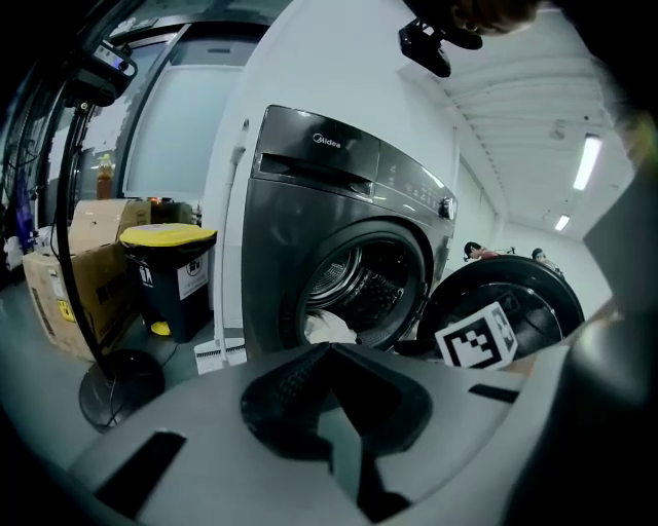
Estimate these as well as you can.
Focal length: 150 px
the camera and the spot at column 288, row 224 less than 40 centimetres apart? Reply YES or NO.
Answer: YES
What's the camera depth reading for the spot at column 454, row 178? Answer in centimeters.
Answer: 147.2 centimetres
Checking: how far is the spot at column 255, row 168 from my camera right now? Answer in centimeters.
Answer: 19.3 centimetres
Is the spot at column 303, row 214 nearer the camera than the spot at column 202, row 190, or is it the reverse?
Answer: The spot at column 303, row 214
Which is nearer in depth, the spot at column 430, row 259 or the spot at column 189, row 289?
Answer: The spot at column 430, row 259
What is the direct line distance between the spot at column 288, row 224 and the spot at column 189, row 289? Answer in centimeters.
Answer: 72.7 centimetres
